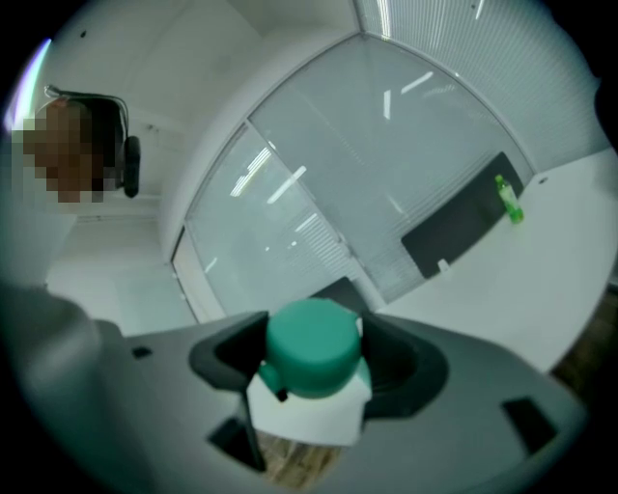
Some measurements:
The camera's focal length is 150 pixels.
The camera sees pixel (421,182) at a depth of 567 millimeters.
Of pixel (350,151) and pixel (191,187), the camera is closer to pixel (350,151).
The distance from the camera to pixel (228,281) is 1142 millimeters.
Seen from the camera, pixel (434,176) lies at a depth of 538 millimeters.
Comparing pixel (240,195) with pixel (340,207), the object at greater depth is pixel (240,195).
